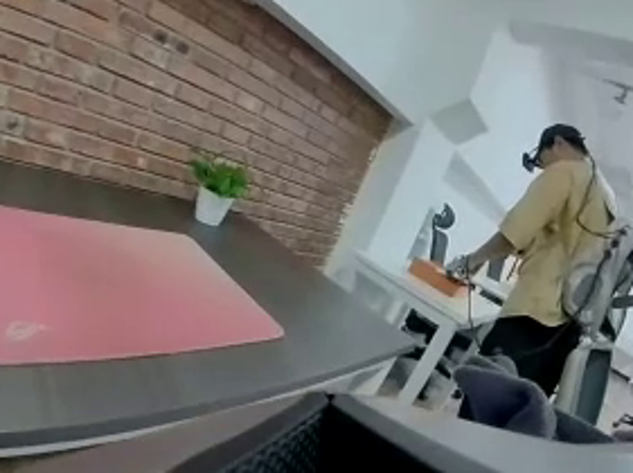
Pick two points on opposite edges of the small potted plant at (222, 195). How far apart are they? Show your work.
Real size ≈ 17.3 cm
Opposite edges: (219, 159), (224, 217)
Size in pixels = sqrt((224 - 219)^2 + (217 - 159)^2) = 58 px
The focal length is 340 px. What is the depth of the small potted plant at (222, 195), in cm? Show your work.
Distance = focal length * real size / size in pixels = 340 * 17.3 / 58 = 101.4 cm
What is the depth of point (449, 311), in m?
1.235
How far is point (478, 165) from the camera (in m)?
2.293
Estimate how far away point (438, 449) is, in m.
0.071
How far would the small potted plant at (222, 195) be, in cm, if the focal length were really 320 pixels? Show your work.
Distance = focal length * real size / size in pixels = 320 * 17.3 / 58 = 95.4 cm
